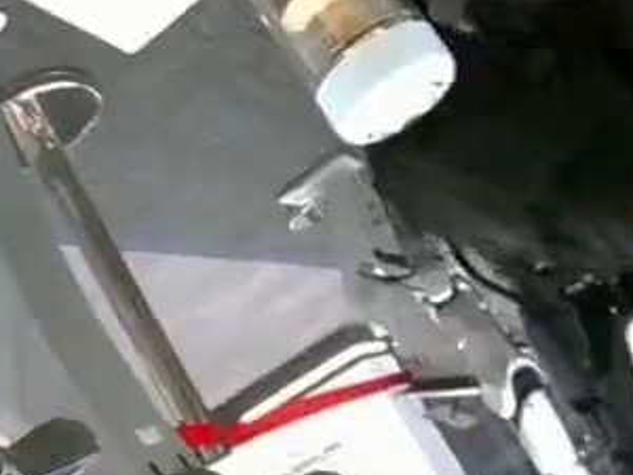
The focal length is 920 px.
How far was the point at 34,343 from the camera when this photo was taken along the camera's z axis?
1.288 m

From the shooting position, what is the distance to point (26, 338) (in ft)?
4.241

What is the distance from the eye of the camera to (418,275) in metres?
1.934

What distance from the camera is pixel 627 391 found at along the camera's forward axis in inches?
71.58

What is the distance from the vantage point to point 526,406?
5.910 ft
